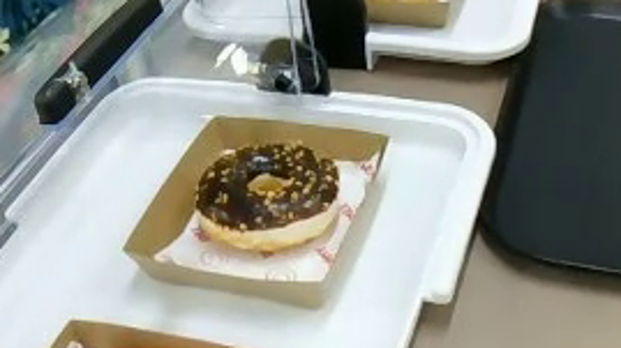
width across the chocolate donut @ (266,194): 9.0 cm
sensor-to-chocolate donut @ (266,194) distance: 52.2 cm
